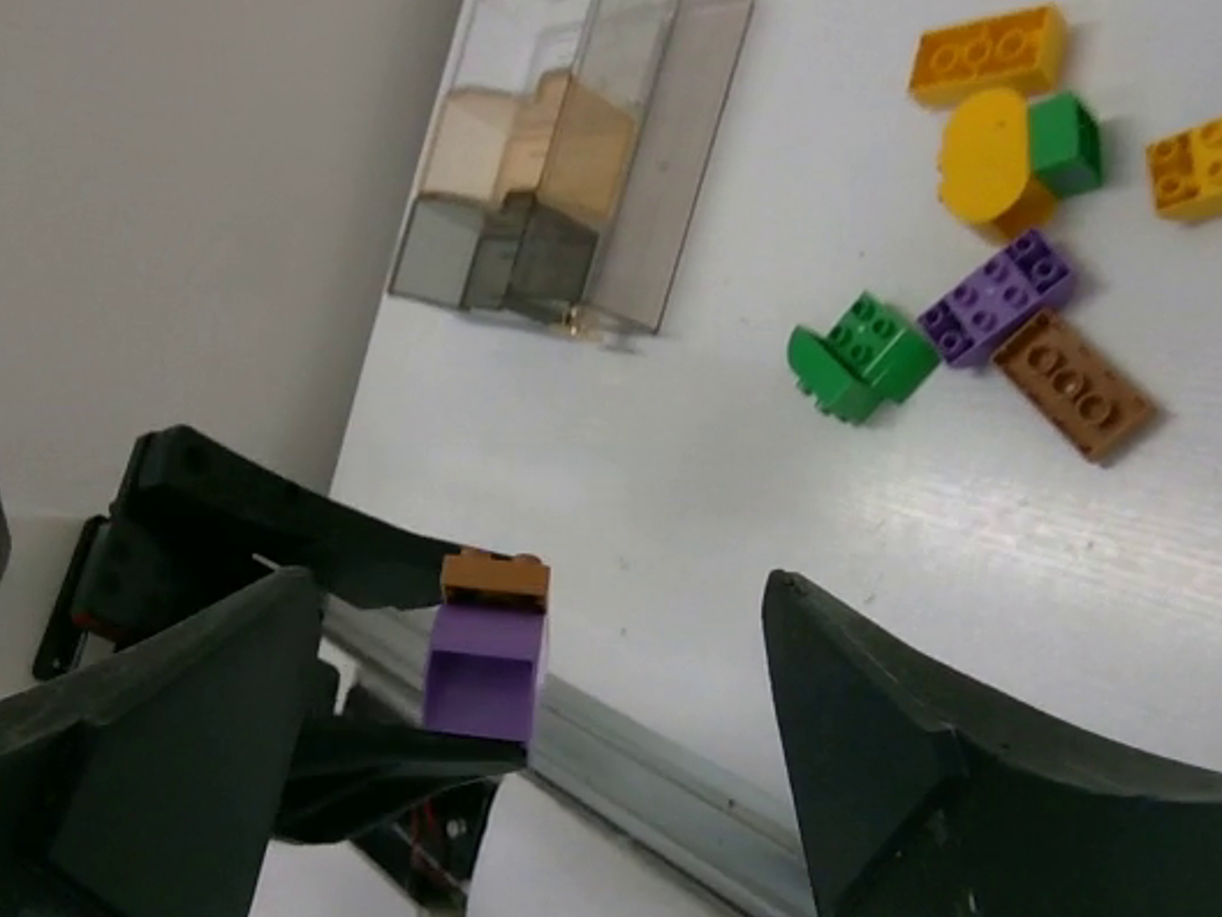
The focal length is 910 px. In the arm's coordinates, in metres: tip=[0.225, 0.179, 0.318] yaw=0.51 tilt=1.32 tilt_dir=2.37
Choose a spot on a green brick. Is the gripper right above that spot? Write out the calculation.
Green brick: pixel (1065, 130)
Going straight down, the gripper lands at: (1147, 694)
Error right in the picture ≈ 0.020 m, ignoring height (the point only appears left of the landing spot because of the viewpoint)
Error up in the picture ≈ 0.225 m
Picture right, in the arm's axes = (cos(yaw), sin(yaw)) = (cos(0.51), sin(0.51)) = (0.873, 0.488)
Picture up, in the arm's axes = (-sin(yaw), cos(yaw)) = (-0.488, 0.873)
Move = error right × picture right + error up × picture up = 0.020 × (0.873, 0.488) + 0.225 × (-0.488, 0.873) = (-0.092, 0.206) m
Target = tip + move = (0.225, 0.179) + (-0.092, 0.206) = (0.133, 0.385) m
Distance to move = √((-0.092)² + 0.206²) = 0.226 m
Lined up (within 0.02 m)? 0.226 ≥ 0.02, so no
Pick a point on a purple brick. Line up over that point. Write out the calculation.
Purple brick: pixel (1024, 281)
Going straight down, the gripper lands at: (1147, 694)
Error right in the picture ≈ -0.010 m
Error up in the picture ≈ 0.172 m
Picture right, in the arm's axes = (cos(yaw), sin(yaw)) = (cos(0.51), sin(0.51)) = (0.873, 0.488)
Picture up, in the arm's axes = (-sin(yaw), cos(yaw)) = (-0.488, 0.873)
Move = error right × picture right + error up × picture up = -0.010 × (0.873, 0.488) + 0.172 × (-0.488, 0.873) = (-0.093, 0.145) m
Target = tip + move = (0.225, 0.179) + (-0.093, 0.145) = (0.132, 0.324) m
Distance to move = √((-0.093)² + 0.145²) = 0.172 m
Already lined up (within 0.02 m)? 0.172 ≥ 0.02, so no
